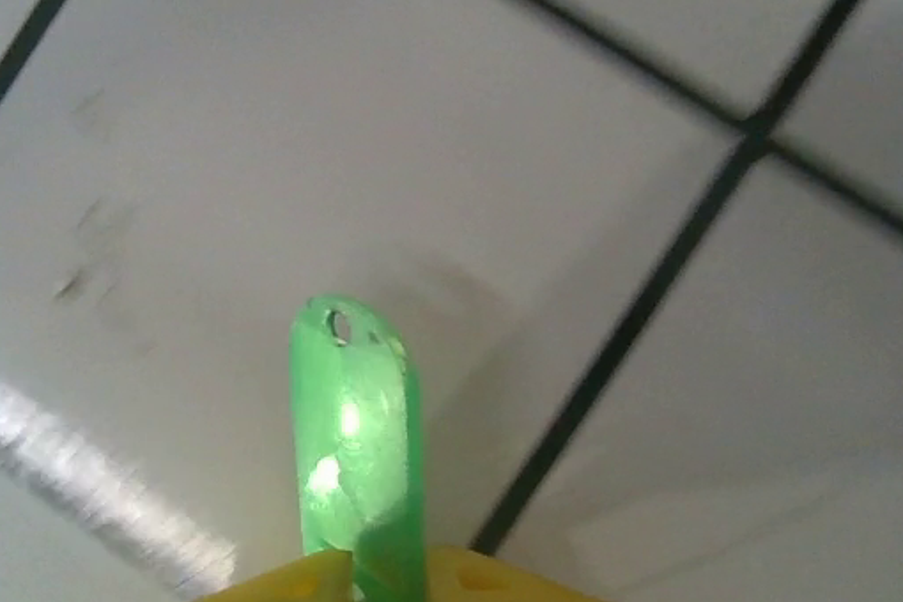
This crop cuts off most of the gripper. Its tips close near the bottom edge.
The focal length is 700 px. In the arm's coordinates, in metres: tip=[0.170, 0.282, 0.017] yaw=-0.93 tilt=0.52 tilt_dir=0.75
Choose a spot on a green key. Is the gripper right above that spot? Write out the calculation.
Green key: pixel (356, 399)
Where the gripper would land: (388, 584)
Error right in the picture ≈ -0.003 m
Error up in the picture ≈ 0.025 m
Picture right, in the arm's axes = (cos(yaw), sin(yaw)) = (cos(-0.93), sin(-0.93)) = (0.598, -0.802)
Picture up, in the arm's axes = (-sin(yaw), cos(yaw)) = (0.802, 0.598)
Move = error right × picture right + error up × picture up = -0.003 × (0.598, -0.802) + 0.025 × (0.802, 0.598) = (0.018, 0.017) m
Goal = tip + move = (0.170, 0.282) + (0.018, 0.017) = (0.188, 0.299) m
Length of the move = √(0.018² + 0.017²) = 0.025 m
Lined up (within 0.02 m)? 0.025 ≥ 0.02, so no
